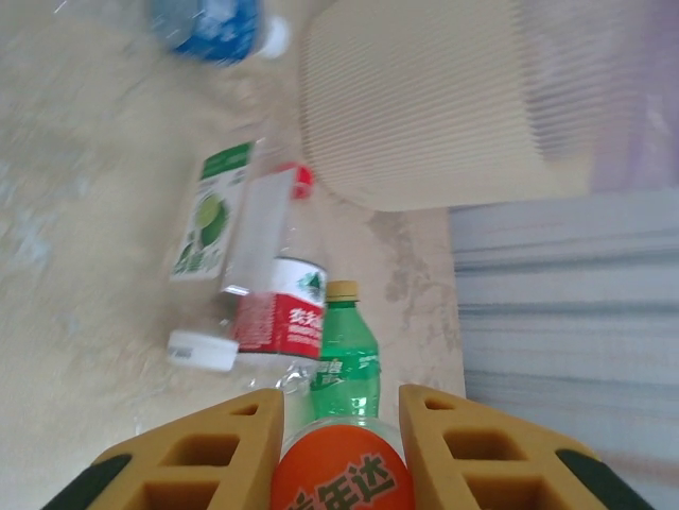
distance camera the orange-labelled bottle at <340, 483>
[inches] Its depth is about 2.9 inches.
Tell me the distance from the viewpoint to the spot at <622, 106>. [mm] It's roughly 243 millimeters from the lens.
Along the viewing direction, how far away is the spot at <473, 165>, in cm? The camera is 32.2 centimeters from the spot at <473, 165>.
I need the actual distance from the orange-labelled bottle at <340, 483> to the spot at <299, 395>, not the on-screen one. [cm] Somewhere around 29.7 centimeters.
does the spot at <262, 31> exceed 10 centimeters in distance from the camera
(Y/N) Y.
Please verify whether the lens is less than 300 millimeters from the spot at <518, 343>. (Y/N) N.
